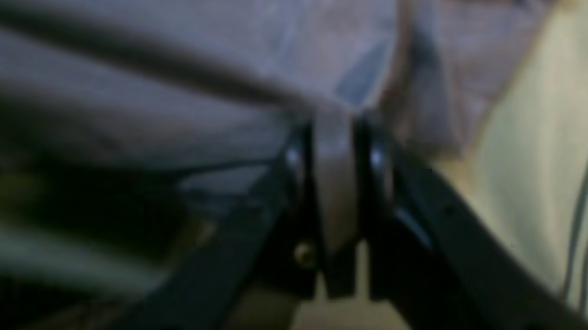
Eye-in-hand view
Give me the range from the camera to the point at <270, 189>. 9.2 cm
Give me the range from the camera to the point at <506, 296>. 5.8 cm
Give me the range from the camera to the point at <562, 14>. 17.7 cm
Give me the range from the camera to the point at <281, 173>. 9.6 cm
Give me the range from the camera to the point at <49, 243>. 16.8 cm
Give me the range from the camera to the point at <407, 171>. 9.2 cm
Using depth, how far is the point at <281, 173> from the point at <270, 189>? 0.6 cm
I'd like to know the distance between the point at <506, 296> and the point at <474, 273>. 0.6 cm
